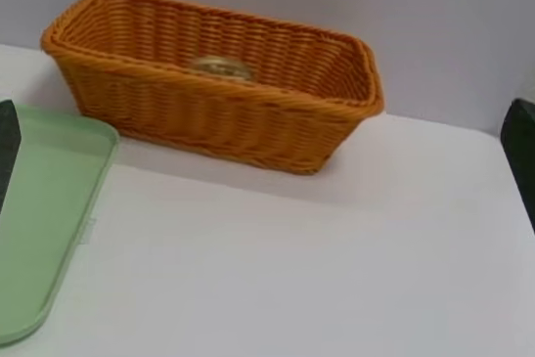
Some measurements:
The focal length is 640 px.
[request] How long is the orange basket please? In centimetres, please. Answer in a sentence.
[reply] Judging from the image, the orange basket is about 27.0 centimeters long.
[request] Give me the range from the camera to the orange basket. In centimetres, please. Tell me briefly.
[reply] The camera depth at the orange basket is 52.3 centimeters.
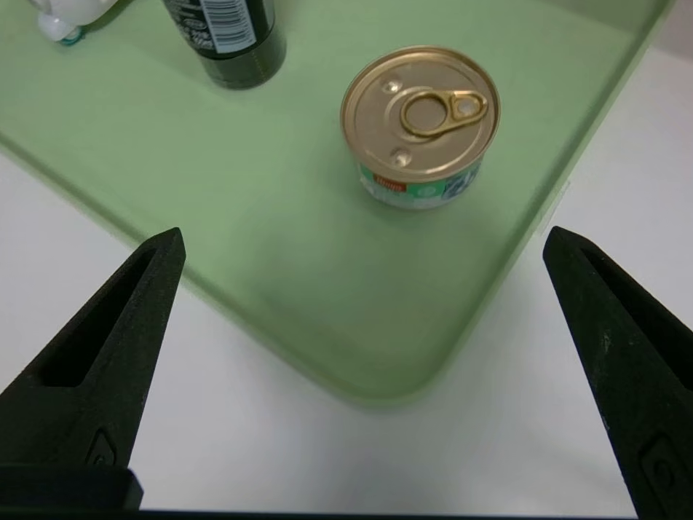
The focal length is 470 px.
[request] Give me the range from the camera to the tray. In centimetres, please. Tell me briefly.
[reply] The camera depth at the tray is 21.9 centimeters.
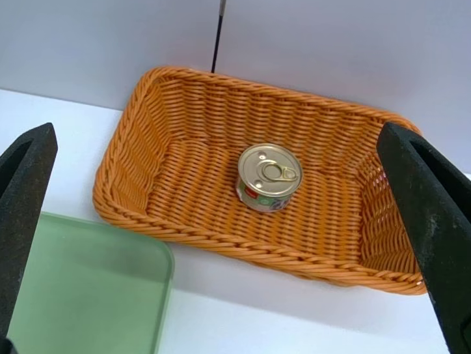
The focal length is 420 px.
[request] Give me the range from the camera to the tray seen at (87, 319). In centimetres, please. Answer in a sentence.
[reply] The camera depth at the tray seen at (87, 319) is 37.9 centimeters.
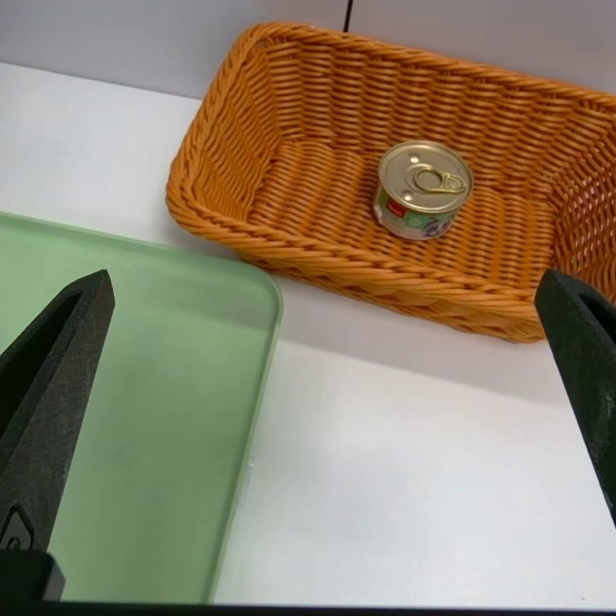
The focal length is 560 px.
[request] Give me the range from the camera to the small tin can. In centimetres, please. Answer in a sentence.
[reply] The camera depth at the small tin can is 38.6 centimeters.
